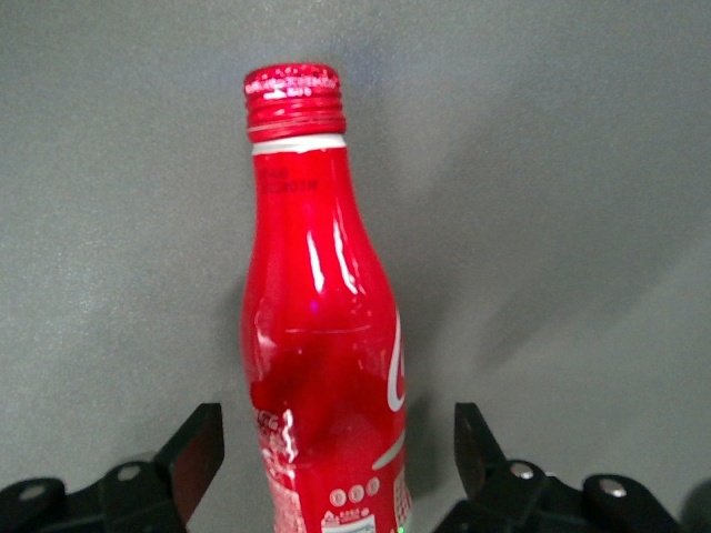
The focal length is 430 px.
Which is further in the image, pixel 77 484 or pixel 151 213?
pixel 77 484

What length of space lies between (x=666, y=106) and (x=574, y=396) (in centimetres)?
12.1

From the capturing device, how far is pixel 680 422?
0.20 metres

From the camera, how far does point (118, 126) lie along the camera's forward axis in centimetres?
13.9

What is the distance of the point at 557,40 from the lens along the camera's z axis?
147 millimetres

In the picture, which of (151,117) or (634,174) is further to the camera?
(634,174)

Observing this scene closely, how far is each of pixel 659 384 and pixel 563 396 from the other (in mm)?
45

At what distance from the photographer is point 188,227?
0.15m

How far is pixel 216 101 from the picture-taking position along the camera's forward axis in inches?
5.53

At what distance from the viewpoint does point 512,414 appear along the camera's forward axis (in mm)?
183

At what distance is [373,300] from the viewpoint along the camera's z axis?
0.12 m

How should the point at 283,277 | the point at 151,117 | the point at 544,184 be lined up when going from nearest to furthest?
the point at 283,277
the point at 151,117
the point at 544,184

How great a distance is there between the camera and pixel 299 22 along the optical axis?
0.451 ft

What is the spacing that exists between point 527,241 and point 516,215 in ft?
0.04

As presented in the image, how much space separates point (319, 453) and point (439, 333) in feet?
0.23

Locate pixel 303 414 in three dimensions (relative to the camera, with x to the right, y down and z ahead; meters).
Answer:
(-0.016, 0.040, 0.117)

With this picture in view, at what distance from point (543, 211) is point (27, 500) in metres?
0.17

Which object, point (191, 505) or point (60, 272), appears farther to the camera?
point (60, 272)

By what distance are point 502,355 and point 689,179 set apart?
10.0 centimetres

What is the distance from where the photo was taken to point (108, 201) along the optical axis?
14.4cm

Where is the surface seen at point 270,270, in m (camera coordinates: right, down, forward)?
(-0.024, 0.001, 0.115)

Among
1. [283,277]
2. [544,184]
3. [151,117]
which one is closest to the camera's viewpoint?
[283,277]

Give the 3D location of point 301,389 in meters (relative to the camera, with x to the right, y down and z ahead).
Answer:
(-0.016, 0.033, 0.115)
